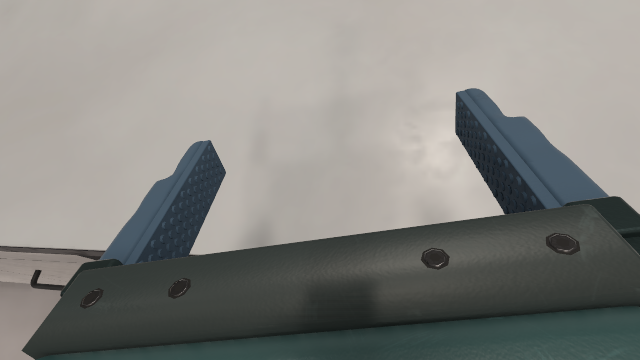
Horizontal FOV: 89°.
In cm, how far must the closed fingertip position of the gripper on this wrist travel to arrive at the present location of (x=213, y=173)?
5.7

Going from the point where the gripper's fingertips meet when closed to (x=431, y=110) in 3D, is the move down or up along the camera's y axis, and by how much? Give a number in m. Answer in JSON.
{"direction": "up", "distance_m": 0.033}

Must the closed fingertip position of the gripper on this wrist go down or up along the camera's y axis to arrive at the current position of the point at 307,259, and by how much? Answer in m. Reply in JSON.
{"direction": "down", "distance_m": 0.036}

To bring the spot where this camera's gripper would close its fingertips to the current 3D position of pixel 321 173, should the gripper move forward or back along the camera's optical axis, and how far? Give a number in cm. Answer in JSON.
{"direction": "forward", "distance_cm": 9.8}

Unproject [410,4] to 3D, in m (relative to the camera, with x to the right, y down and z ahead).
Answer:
(0.085, -0.165, 0.306)

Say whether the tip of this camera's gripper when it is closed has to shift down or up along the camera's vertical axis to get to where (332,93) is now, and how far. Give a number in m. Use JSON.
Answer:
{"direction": "up", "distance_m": 0.054}

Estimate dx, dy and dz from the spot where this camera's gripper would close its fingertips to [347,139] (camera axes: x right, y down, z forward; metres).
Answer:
(0.017, -0.011, 0.106)

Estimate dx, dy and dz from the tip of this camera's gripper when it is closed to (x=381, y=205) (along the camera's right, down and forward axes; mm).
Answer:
(38, 38, 76)

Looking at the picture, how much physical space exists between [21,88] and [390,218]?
45.5 cm

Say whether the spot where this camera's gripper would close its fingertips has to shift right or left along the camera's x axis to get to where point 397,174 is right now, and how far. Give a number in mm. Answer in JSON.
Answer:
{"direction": "right", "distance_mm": 51}

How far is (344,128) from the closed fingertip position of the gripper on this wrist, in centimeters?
11.4

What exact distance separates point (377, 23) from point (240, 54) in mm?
137

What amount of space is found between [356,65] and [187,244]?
223 mm

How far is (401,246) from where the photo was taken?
6.2cm

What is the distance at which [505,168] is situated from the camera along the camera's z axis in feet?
0.317

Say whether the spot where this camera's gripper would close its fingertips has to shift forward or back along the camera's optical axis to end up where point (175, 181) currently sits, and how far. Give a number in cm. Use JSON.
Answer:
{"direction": "back", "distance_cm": 2.3}

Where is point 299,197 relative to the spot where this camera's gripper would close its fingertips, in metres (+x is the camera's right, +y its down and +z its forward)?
(-0.020, 0.034, 0.093)

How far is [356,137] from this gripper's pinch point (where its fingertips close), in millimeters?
108

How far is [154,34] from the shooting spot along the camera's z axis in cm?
37.5

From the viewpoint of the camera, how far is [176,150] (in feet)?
0.955
